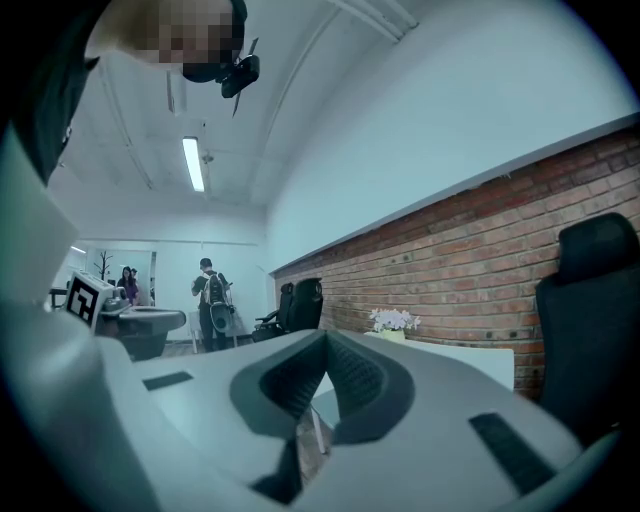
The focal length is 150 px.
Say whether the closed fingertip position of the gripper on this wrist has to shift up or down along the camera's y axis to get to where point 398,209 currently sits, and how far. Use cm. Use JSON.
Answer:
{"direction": "up", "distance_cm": 27.8}

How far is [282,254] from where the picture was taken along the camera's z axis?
2.33 metres

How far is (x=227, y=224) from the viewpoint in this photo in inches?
123.75

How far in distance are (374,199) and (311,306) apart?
874 millimetres

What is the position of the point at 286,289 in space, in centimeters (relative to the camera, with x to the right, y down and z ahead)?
(-59.1, 54.8, 222.0)

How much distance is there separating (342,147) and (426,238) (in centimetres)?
97.6

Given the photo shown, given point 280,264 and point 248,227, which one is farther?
point 248,227

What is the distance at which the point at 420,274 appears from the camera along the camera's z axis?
2.371 feet

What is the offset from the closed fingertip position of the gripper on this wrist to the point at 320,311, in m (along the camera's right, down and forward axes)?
(-0.034, 0.466, 1.185)

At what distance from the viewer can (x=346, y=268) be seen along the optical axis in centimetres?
124.8

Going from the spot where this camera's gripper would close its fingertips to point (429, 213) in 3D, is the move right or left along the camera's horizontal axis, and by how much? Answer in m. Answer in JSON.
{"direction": "right", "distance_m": 0.558}

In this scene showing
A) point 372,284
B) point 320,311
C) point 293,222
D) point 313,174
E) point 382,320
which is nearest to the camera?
point 382,320

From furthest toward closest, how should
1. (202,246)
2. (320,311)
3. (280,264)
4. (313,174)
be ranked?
(202,246)
(280,264)
(313,174)
(320,311)

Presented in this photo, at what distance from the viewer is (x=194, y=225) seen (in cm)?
271.0

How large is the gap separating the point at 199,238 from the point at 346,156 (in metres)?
3.41

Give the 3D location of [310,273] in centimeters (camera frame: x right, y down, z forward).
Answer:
(-17.8, 24.3, 182.0)

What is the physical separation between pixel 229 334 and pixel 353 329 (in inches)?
104.81

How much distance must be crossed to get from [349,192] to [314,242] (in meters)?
0.60

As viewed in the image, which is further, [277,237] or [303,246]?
[277,237]

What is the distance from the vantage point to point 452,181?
46.8 centimetres

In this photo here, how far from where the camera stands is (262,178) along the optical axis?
107.31 inches

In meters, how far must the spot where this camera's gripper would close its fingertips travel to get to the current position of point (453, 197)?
0.85

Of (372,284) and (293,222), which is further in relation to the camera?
(293,222)

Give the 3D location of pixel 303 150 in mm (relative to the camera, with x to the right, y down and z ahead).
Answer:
(-297, -1425, 1813)

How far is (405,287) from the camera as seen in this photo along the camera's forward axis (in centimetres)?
79.3

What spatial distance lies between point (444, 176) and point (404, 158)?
247 mm

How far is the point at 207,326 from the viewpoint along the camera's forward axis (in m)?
1.91
